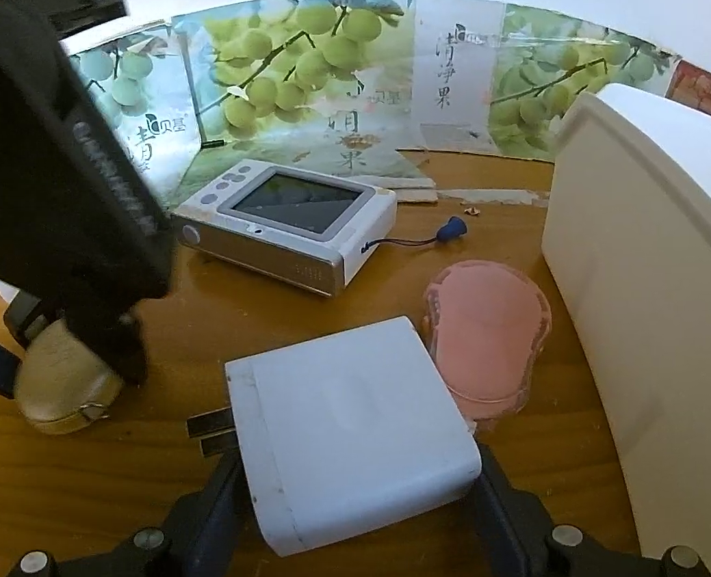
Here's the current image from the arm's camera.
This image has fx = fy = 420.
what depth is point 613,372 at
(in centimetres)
Around 12.3cm.
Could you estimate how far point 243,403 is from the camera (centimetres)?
That's 10.3cm.
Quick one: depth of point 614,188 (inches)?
The depth is 4.6in.
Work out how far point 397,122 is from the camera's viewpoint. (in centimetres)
The camera is 29.2cm from point 397,122.
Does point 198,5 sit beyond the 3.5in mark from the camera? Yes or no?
Yes.
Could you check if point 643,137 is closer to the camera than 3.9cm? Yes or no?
No.
